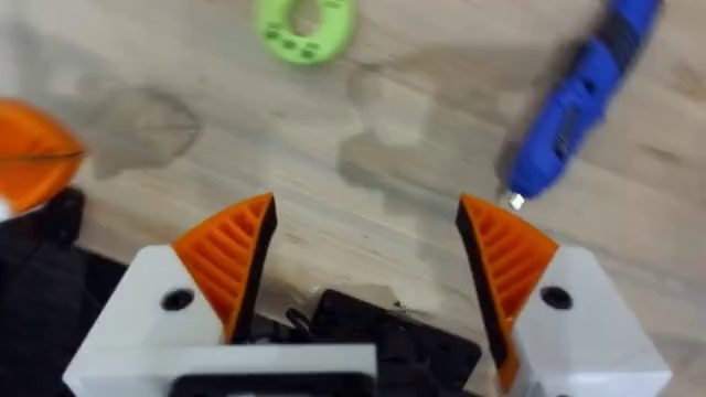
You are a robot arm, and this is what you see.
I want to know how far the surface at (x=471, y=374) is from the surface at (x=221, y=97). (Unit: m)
0.438 metres

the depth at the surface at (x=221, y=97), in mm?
422 millimetres

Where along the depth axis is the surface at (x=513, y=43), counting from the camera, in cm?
38.8 centimetres

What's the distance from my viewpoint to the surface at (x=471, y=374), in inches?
19.6 inches

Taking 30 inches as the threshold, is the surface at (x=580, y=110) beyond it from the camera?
No

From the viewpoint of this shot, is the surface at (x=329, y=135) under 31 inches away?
Yes

